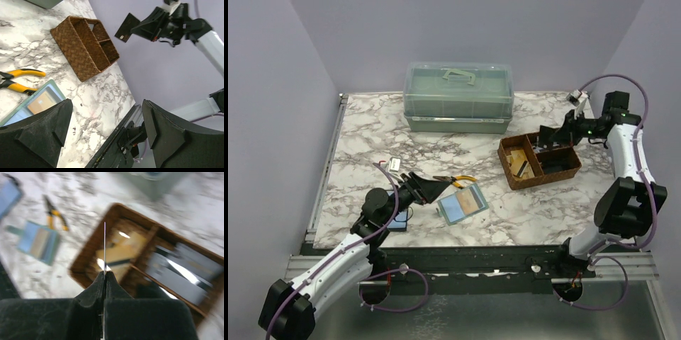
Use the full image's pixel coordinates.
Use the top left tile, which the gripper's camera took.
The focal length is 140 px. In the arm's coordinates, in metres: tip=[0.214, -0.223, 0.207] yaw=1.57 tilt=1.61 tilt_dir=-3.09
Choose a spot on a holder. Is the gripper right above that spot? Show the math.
Holder: pixel (75, 50)
Where the gripper would land: (15, 143)
Offset right in the image ≈ 0.022 m
Offset up in the image ≈ 0.270 m
Image right, in the arm's axes = (cos(yaw), sin(yaw)) = (cos(1.57), sin(1.57)) = (0.001, 1.000)
Image up, in the arm's axes = (-sin(yaw), cos(yaw)) = (-1.000, 0.001)
Move = offset right × image right + offset up × image up = 0.022 × (0.001, 1.000) + 0.270 × (-1.000, 0.001) = (-0.270, 0.022) m
New position = tip + move = (0.214, -0.223) + (-0.270, 0.022) = (-0.056, -0.201) m
Distance to move = √((-0.270)² + 0.022²) = 0.271 m
Lined up (within 0.02 m)? 0.271 ≥ 0.02, so no
